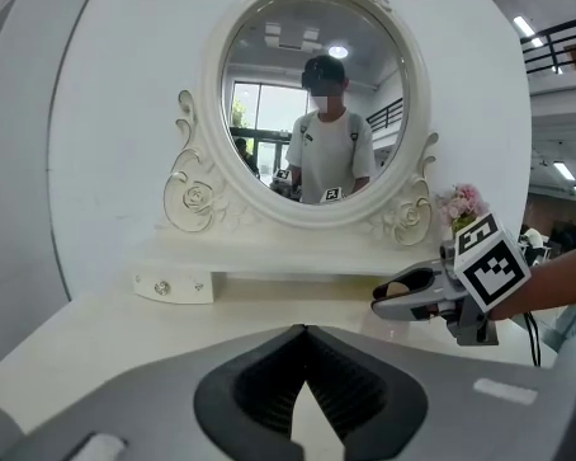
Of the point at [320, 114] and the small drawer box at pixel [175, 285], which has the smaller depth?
the small drawer box at pixel [175, 285]
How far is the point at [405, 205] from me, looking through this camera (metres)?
0.426 m
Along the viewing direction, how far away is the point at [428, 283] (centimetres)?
20.9 cm
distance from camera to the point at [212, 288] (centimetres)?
33.7 cm
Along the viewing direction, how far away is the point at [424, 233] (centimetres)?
44.6 cm
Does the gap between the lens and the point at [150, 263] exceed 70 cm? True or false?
false
